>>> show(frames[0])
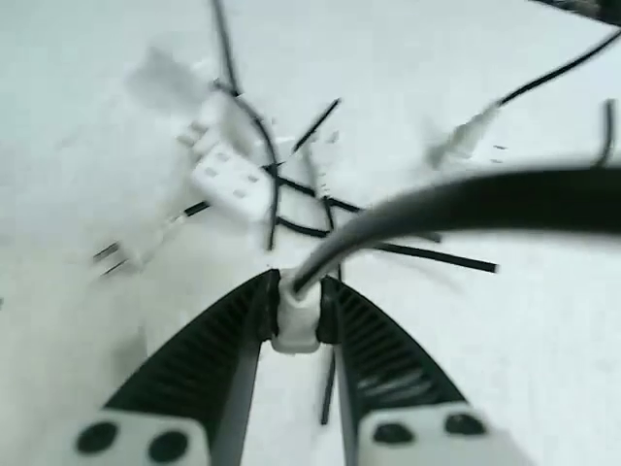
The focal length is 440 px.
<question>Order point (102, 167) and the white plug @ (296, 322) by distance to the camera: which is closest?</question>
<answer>The white plug @ (296, 322) is the nearer one.</answer>
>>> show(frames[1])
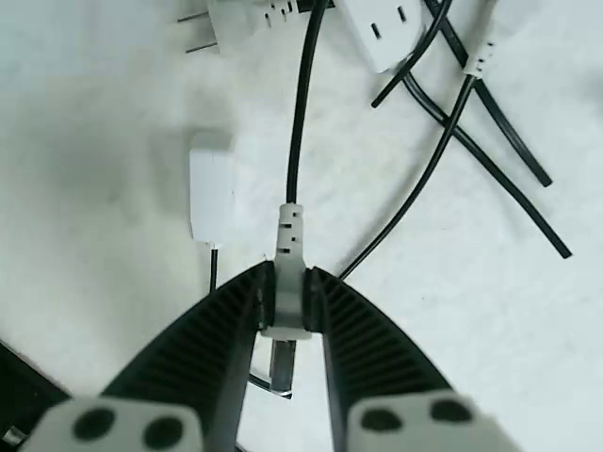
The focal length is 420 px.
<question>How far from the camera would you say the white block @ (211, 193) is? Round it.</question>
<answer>I'd estimate 20 centimetres.</answer>
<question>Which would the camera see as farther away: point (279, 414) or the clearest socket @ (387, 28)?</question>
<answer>Point (279, 414) is farther.</answer>
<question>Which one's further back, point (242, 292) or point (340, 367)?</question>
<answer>Point (242, 292) is further away.</answer>
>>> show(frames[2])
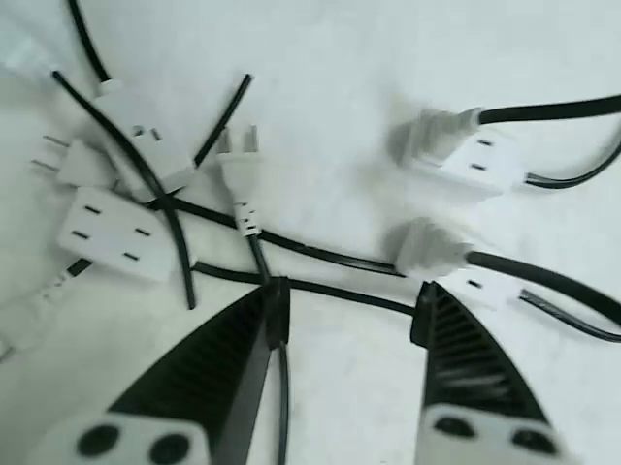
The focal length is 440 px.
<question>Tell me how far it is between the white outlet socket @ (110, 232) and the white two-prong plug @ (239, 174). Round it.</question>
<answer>Around 6 centimetres, point to point.</answer>
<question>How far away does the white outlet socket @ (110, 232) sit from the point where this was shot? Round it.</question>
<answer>Looks like 18 centimetres.</answer>
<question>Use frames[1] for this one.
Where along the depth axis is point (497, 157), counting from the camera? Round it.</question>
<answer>Looks like 22 centimetres.</answer>
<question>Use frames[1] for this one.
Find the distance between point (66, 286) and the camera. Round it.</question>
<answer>About 24 centimetres from the camera.</answer>
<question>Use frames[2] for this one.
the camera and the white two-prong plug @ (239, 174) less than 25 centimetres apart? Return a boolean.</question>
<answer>true</answer>
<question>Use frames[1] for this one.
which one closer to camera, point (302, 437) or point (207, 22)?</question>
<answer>The nearer one is point (207, 22).</answer>
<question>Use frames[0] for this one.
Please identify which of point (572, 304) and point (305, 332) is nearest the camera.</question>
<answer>Pretty sure it's point (305, 332).</answer>
